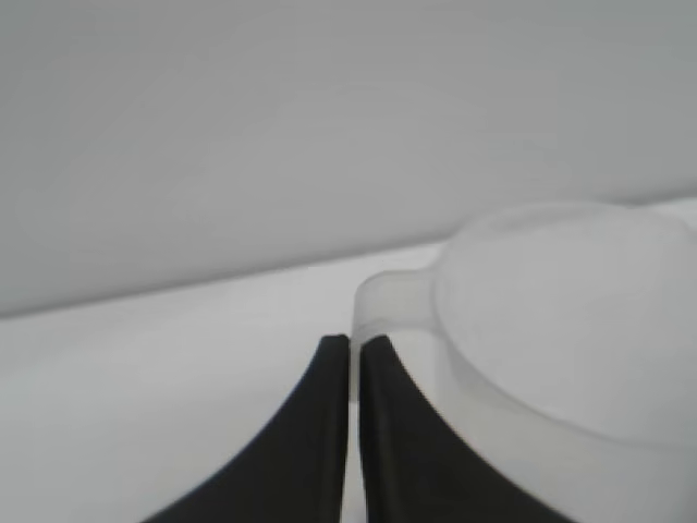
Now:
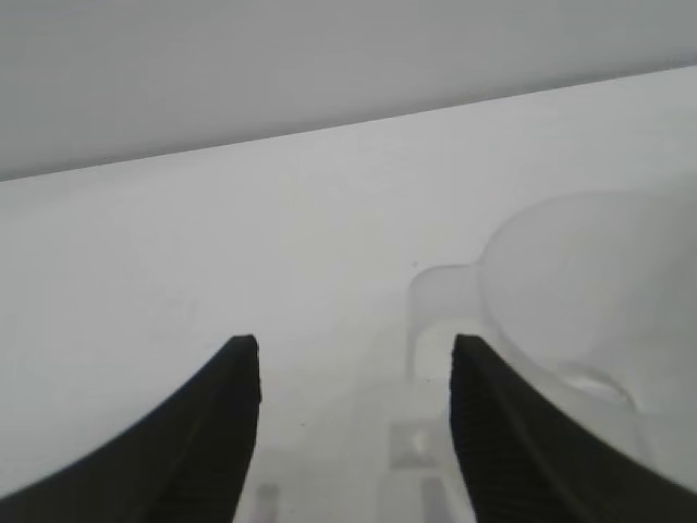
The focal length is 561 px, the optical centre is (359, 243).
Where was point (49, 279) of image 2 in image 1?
[87, 453]
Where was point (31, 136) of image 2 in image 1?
[69, 277]
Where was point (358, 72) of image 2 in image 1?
[387, 210]
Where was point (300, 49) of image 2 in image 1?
[328, 194]
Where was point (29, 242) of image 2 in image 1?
[68, 402]
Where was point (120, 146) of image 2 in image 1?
[154, 280]
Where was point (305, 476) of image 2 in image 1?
out of view
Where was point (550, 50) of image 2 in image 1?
[581, 182]
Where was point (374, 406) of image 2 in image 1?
out of view
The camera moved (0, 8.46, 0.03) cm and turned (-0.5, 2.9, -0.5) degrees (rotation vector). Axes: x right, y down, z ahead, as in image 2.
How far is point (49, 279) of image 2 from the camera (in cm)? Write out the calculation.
In image 1: (87, 453)
Lens distortion: small
With the camera's turn undone = (87, 453) rotated by (0.5, -2.9, 0.5) degrees = (50, 450)
Shift in y = 450 - 279 = 171 px
Pixels from centre = 450 - 243 = 207 px
Depth = (focal length × move down - pixels from centre × move ahead) / shift = (561 × 8.46 - 207 × 0.03) / 171 = (4746.06 - 6.21) / 171 = 4739.85 / 171 = 27.7 cm
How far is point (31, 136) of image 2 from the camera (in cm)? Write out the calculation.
In image 1: (69, 277)
Lens distortion: small
With the camera's turn undone = (69, 277) rotated by (0.5, -2.9, 0.5) degrees = (32, 270)
Shift in y = 270 - 136 = 134 px
Pixels from centre = 270 - 243 = 27 px
Depth = (focal length × move down - pixels from centre × move ahead) / shift = (561 × 8.46 - 27 × 0.03) / 134 = (4746.06 - 0.81) / 134 = 4745.25 / 134 = 35.4 cm
